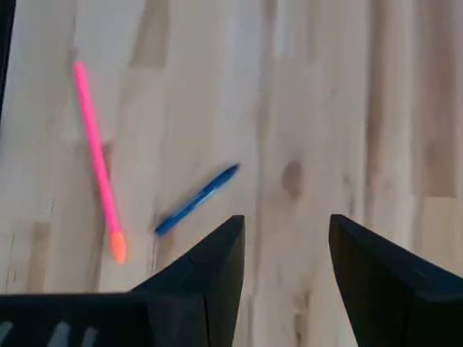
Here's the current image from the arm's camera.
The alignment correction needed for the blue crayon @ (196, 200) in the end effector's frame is 66 mm to the left and 59 mm down.
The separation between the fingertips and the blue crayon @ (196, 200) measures 170 mm.
